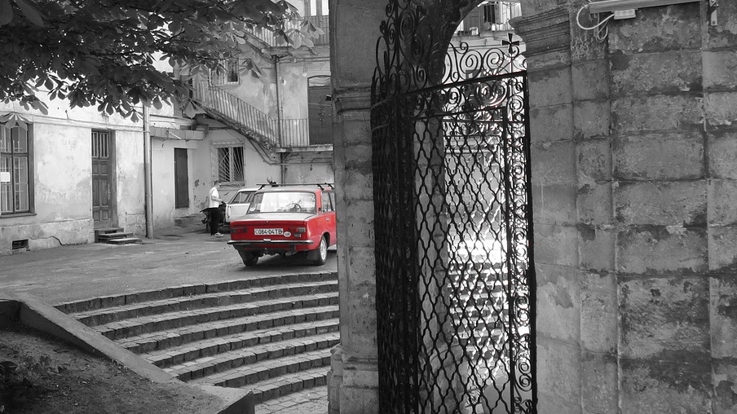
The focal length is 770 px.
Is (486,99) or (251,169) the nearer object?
(486,99)

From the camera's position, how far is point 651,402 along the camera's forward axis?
352cm

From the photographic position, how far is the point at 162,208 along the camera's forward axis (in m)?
23.3

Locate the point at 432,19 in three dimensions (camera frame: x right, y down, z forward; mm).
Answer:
(557, -1638, 6638)

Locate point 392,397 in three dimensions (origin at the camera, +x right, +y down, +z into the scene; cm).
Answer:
(17, 132, 535)

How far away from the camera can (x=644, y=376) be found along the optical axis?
11.6 feet

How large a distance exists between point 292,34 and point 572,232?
15.8 ft

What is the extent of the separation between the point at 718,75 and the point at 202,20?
13.5 feet

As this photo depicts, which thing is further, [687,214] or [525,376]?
[525,376]

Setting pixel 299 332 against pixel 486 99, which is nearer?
pixel 486 99

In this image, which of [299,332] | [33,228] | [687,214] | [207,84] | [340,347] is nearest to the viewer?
[687,214]

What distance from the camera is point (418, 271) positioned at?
196 inches

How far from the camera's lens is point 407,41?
5488 mm

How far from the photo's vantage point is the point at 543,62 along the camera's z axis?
12.5ft

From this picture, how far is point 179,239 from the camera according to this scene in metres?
21.1

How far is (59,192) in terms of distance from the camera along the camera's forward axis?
61.2ft

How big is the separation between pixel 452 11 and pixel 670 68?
3.60 meters

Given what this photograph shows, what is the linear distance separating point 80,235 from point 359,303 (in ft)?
49.2

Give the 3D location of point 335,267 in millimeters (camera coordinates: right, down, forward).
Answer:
(-602, 1100, 13966)

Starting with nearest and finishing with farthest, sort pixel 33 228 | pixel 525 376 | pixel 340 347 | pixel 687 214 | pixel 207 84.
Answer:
pixel 687 214
pixel 525 376
pixel 340 347
pixel 33 228
pixel 207 84

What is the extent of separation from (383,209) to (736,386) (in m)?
2.59

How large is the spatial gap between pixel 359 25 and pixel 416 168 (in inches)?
58.9

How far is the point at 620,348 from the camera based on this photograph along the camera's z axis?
11.7 feet
